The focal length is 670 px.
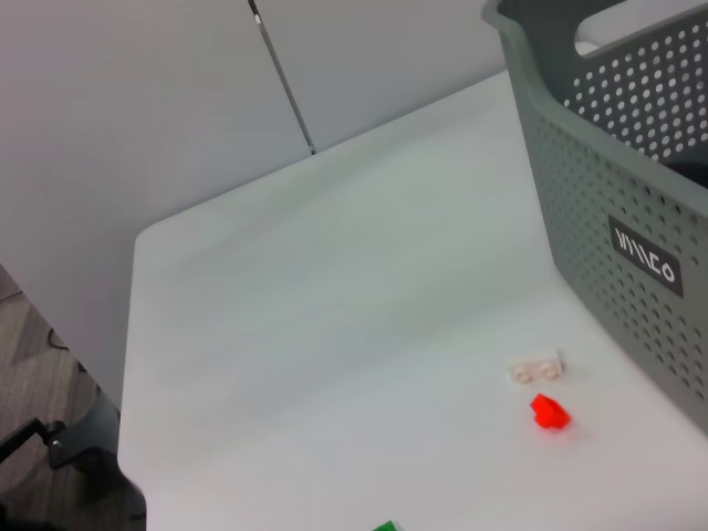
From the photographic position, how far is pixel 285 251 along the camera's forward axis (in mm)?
653

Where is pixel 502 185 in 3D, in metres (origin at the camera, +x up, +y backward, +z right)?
(0.077, -0.614, 0.130)

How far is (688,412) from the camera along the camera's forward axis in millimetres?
353

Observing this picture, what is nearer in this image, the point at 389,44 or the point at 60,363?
the point at 389,44

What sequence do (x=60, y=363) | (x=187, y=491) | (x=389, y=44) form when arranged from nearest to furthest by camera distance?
(x=187, y=491)
(x=389, y=44)
(x=60, y=363)

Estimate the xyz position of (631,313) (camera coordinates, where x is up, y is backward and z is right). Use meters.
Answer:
(-0.024, -0.369, 0.148)

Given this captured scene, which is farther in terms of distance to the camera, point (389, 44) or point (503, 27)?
point (389, 44)

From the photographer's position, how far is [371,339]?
505 mm

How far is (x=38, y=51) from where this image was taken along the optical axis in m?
0.686

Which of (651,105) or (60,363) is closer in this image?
(651,105)

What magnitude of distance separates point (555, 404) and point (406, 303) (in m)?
0.164

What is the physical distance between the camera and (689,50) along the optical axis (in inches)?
18.79

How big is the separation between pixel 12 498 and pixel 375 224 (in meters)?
1.576

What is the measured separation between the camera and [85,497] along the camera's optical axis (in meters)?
1.647

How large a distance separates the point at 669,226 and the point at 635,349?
121 mm

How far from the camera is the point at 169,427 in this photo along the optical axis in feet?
1.665

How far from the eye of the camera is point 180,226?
78.5cm

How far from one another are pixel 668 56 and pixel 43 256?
2.258 ft

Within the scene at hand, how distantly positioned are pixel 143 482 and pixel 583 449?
296 mm

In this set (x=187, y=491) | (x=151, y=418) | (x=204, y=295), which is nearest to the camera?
(x=187, y=491)

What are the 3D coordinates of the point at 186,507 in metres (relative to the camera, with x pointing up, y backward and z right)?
(-0.155, -0.439, -0.113)

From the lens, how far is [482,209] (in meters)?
0.593

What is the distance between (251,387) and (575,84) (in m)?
0.321
